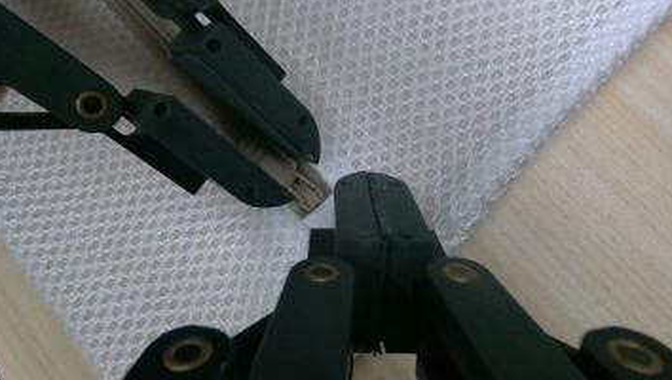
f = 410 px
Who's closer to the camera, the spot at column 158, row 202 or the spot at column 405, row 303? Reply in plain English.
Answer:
The spot at column 405, row 303, by the look of it.
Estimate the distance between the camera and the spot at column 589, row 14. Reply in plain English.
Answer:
Roughly 11.6 cm.
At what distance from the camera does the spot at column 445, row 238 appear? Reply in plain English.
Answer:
Estimated at 10.8 cm.
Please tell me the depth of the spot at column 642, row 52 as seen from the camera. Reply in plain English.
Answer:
It's roughly 11.4 cm from the lens.
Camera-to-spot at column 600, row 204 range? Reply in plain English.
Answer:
The camera is 11.1 cm from the spot at column 600, row 204.
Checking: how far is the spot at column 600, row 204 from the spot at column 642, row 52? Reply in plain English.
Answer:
I get 4.5 cm.
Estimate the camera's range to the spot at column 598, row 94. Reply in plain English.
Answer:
Around 11.4 cm.
